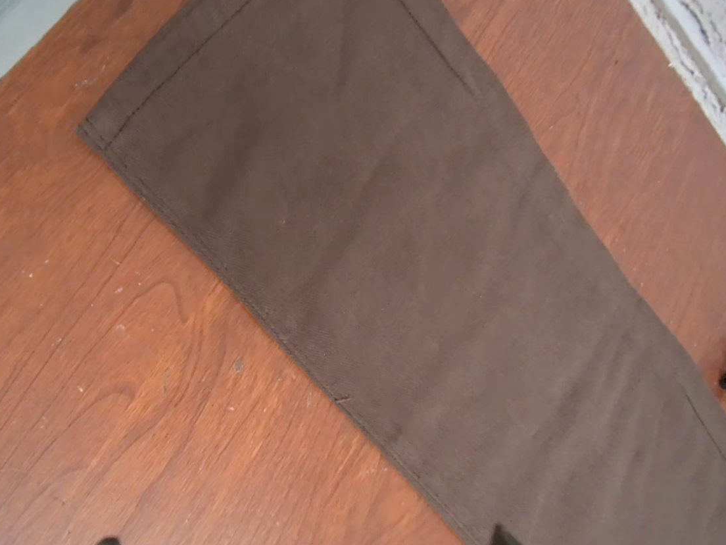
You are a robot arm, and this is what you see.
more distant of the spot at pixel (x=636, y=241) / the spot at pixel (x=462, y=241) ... spot at pixel (x=636, y=241)
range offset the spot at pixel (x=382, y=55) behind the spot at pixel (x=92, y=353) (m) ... 0.09
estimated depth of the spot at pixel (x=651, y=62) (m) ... 0.41
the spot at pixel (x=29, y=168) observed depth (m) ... 0.18
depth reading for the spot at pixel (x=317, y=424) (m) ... 0.23
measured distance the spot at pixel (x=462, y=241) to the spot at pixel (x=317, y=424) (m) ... 0.14
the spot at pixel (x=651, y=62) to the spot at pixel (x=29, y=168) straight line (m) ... 0.46
